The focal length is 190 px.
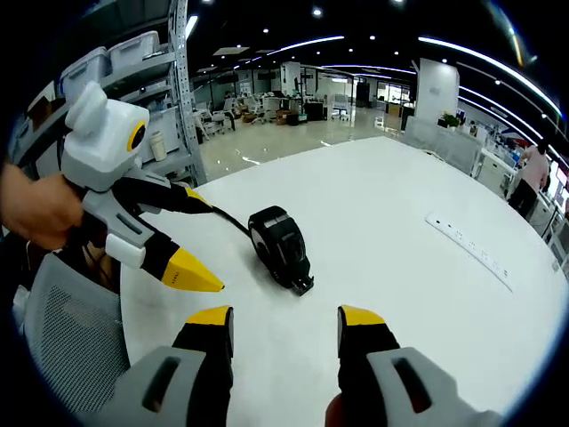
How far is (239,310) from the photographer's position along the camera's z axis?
212 millimetres

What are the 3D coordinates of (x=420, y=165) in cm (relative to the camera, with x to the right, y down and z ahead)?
(50.9, -21.3, 57.6)

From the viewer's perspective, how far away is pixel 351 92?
4.957m

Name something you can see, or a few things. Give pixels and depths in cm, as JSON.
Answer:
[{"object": "hook", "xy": [304, 286], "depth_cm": 22.4}]

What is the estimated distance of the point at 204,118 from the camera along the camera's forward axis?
13.053 feet

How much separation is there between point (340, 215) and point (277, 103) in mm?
5271

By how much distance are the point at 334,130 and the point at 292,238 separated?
4444mm

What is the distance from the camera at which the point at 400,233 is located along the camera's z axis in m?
0.305

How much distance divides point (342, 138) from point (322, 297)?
12.476ft

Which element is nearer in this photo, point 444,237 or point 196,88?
point 444,237

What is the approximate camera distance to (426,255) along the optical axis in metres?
0.259

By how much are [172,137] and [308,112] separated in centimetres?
459.2

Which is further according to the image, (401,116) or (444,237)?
(401,116)

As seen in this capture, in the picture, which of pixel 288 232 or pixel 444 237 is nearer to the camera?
pixel 288 232

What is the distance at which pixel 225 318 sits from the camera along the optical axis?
0.086 m

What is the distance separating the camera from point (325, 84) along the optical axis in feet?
16.005

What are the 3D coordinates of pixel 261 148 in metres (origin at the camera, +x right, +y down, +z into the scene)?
(-0.455, -1.237, 3.056)

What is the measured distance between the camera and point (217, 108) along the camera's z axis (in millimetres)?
4837
